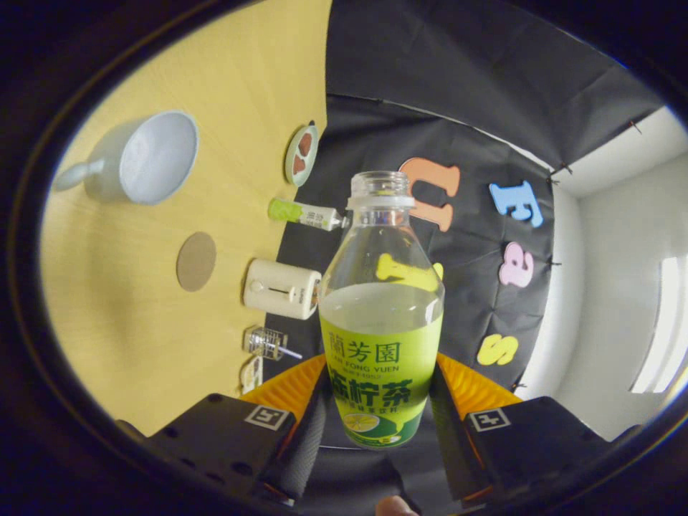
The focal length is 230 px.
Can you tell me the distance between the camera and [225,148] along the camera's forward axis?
0.272m

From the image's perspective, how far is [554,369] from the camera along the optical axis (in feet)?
3.124

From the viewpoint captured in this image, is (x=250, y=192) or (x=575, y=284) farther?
(x=575, y=284)

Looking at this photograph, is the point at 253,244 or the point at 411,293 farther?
the point at 253,244

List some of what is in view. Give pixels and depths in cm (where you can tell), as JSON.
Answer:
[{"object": "white cup", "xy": [142, 159]}, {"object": "small patterned dish", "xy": [300, 154], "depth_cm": 57.9}, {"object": "round brown coaster", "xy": [196, 261], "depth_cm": 28.6}, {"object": "yellow table", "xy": [135, 336]}, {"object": "bottle", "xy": [381, 315], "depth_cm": 9.3}, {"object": "white toaster", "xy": [281, 289], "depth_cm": 48.3}]

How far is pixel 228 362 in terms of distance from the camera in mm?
406

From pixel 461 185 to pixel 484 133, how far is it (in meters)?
0.432

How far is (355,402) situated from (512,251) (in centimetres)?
111.4

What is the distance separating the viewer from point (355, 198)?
0.352 ft

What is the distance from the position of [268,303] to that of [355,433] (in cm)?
40.9

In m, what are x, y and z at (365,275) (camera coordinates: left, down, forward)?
(-0.009, 0.009, 0.098)

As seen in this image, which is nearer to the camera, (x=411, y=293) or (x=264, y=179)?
(x=411, y=293)

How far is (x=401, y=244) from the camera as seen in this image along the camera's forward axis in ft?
0.335

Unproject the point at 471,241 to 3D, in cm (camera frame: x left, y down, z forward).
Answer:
(-53.7, -8.6, 87.1)

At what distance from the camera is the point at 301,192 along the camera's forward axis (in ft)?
2.600

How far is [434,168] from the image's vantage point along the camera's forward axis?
2.791ft

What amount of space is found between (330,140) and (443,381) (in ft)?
3.105

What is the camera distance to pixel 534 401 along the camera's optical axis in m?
0.051
